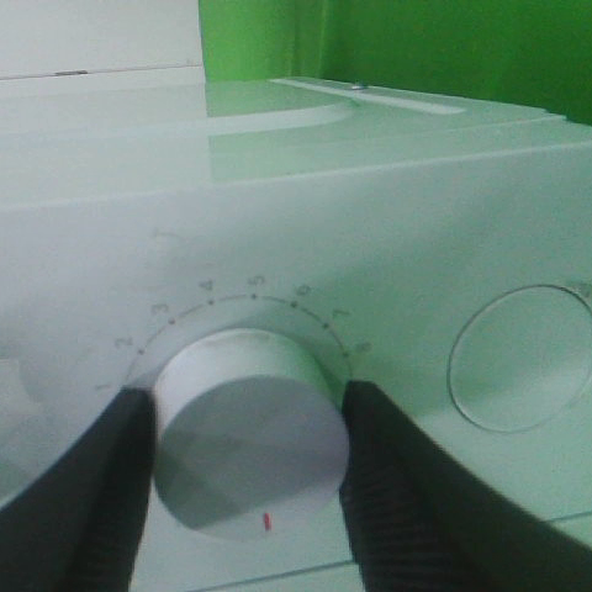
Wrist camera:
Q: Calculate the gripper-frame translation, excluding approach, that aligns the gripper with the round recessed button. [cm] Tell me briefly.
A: 6.2 centimetres right and 0.8 centimetres up.
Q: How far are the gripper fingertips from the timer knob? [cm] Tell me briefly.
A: I estimate 1.3 centimetres.
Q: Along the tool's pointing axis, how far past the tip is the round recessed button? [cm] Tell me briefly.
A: About 1.4 centimetres.
